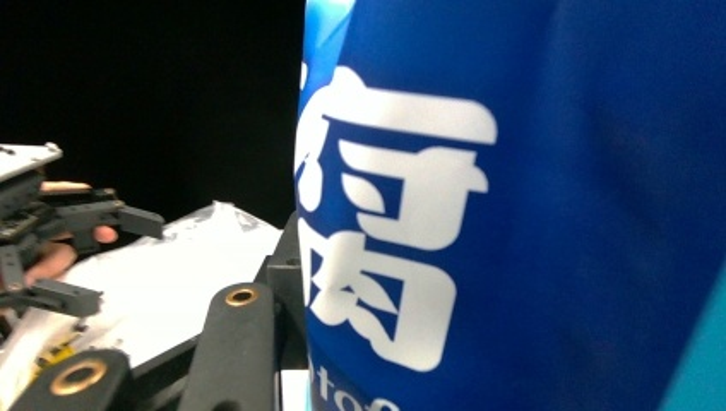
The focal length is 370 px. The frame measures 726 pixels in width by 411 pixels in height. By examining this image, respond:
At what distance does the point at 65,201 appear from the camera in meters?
0.328

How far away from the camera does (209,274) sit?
0.389 metres

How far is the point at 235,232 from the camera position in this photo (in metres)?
0.389

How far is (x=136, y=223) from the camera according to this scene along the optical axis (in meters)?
0.345

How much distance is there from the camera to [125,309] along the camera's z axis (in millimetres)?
358

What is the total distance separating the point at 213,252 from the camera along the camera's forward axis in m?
0.382

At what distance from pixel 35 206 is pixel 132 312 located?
12.5cm

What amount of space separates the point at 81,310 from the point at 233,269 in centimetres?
14.7

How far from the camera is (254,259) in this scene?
1.287ft

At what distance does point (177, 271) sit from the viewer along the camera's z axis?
378 mm

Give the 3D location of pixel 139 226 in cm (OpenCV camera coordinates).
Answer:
(-20.8, 2.0, 34.6)

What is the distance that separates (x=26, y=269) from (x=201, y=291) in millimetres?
148

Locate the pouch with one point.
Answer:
[514,206]

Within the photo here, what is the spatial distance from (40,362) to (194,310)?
0.129 metres

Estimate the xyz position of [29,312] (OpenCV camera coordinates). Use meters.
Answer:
(-0.242, 0.078, 0.269)
